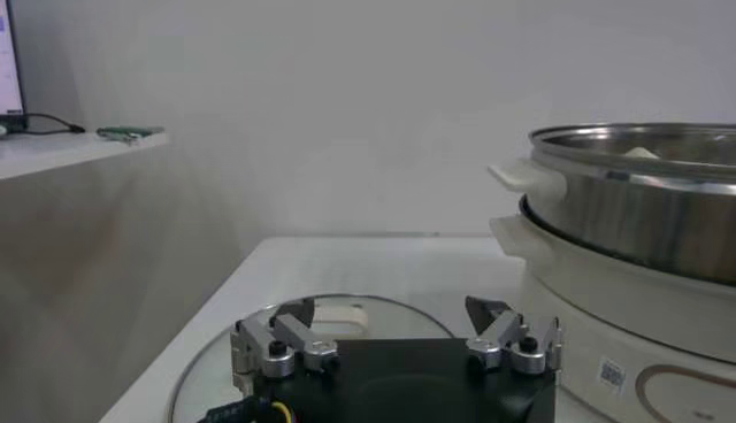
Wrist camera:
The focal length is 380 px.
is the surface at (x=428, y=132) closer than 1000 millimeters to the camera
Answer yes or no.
yes
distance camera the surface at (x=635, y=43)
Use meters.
about 0.586 meters
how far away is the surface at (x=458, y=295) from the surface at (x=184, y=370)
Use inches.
about 13.2 inches
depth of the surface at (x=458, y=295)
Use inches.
about 19.9 inches
